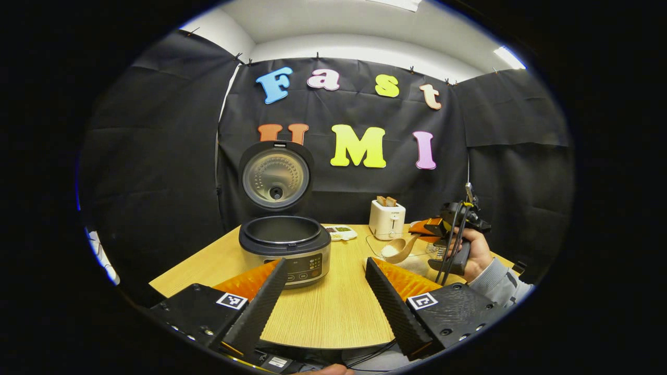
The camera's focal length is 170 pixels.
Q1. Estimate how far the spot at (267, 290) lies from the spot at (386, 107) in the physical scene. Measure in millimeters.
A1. 1135 mm.

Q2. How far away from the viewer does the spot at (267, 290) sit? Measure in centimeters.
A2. 9.0 cm.

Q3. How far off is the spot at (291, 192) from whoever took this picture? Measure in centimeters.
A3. 50.9 cm.

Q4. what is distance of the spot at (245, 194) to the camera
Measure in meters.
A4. 0.434 m.

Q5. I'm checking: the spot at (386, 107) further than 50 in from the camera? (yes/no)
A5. No.

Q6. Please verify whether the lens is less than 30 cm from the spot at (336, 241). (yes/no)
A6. No.

